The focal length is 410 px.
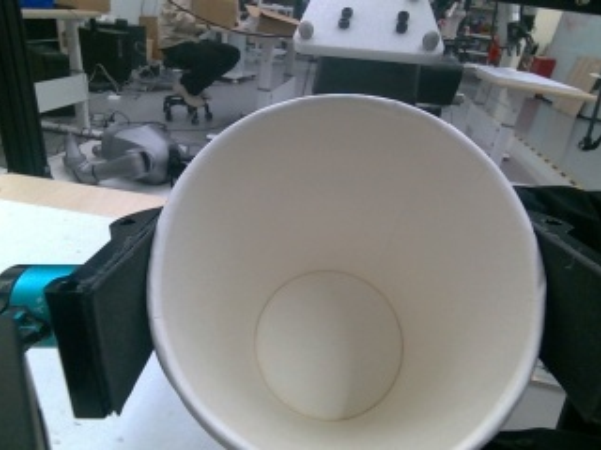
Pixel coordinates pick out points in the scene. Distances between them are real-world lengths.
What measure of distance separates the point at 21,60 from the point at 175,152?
91.8 centimetres

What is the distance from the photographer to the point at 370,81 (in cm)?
15.1

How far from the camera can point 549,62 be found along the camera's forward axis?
12.997ft

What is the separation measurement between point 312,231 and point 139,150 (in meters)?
1.974

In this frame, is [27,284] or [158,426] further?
[158,426]

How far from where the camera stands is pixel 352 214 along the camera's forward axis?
0.348 feet

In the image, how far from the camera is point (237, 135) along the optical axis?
0.091m

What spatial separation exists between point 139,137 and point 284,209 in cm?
207.8

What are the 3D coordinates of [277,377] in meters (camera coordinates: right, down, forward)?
(-0.006, 0.041, 0.109)

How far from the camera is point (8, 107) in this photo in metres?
1.137

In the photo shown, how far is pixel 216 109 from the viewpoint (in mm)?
3427

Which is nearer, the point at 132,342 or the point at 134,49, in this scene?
the point at 132,342

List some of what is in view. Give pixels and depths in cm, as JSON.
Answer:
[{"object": "cup", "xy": [331, 235], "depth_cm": 11.2}]

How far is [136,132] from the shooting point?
6.632 ft

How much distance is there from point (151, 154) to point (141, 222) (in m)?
1.973

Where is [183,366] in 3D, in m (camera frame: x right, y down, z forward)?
(-0.022, 0.026, 0.074)

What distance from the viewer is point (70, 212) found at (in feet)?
1.680

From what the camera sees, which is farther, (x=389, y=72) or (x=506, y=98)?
(x=506, y=98)
